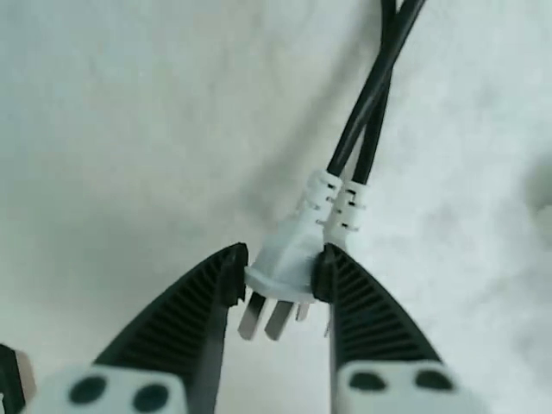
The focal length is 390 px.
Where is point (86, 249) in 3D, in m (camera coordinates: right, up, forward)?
(-0.071, -0.015, 0.139)

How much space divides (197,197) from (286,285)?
42 mm

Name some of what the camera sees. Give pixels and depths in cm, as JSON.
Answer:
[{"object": "white plug", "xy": [285, 270], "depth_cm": 11.7}]

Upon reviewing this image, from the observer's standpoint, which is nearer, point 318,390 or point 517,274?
point 517,274

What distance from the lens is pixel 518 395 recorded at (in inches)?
6.31

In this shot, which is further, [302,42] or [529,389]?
[529,389]

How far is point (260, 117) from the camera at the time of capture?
0.119 meters

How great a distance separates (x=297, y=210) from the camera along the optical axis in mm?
118

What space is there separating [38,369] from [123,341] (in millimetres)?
105

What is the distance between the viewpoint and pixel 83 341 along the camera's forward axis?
154 millimetres

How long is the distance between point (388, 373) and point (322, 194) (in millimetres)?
54

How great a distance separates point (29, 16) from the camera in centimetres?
11.1

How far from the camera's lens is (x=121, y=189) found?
0.130 m

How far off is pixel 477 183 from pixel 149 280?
0.118 meters

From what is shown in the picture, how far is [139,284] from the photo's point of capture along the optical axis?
0.144 metres

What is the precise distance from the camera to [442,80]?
11.4cm

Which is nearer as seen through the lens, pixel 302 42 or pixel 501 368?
pixel 302 42

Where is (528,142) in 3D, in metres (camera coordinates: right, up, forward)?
(0.075, 0.020, 0.120)
